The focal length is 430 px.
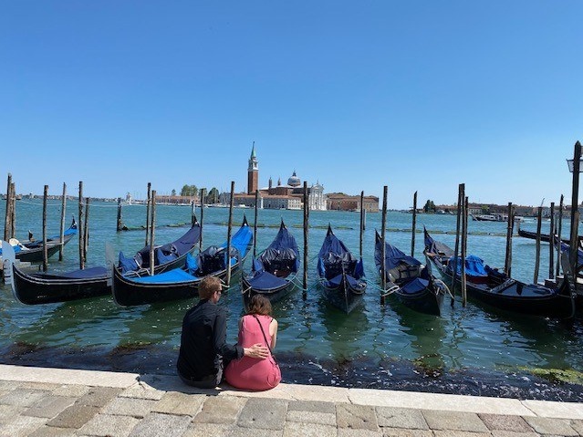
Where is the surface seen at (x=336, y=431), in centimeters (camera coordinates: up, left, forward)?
(-123, -26, 250)

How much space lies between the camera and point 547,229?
183ft

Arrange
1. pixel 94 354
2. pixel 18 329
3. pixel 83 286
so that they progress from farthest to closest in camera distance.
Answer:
pixel 83 286, pixel 18 329, pixel 94 354

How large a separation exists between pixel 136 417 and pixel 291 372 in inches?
97.9

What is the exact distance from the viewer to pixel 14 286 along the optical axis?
269 inches

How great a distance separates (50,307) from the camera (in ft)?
25.1

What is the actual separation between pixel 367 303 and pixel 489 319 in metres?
2.31

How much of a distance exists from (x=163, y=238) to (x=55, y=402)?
75.3 feet

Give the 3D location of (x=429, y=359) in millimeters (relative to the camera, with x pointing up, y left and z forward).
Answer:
(-1821, -1773, 5564)

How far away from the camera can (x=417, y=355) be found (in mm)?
5763

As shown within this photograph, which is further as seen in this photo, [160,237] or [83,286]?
[160,237]

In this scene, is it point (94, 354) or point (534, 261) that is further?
point (534, 261)

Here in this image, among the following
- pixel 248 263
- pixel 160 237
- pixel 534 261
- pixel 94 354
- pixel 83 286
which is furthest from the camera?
pixel 160 237

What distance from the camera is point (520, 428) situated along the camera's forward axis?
260cm

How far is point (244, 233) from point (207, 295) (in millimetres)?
12131

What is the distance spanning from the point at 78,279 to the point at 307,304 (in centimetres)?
434

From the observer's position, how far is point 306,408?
9.07 ft

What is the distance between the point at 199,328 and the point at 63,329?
14.9ft

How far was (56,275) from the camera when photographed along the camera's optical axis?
305 inches

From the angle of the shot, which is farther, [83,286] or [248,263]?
[248,263]

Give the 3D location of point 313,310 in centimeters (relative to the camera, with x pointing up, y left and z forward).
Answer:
(-175, -42, 820)

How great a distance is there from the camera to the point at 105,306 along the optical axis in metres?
7.87

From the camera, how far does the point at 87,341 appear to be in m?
5.85
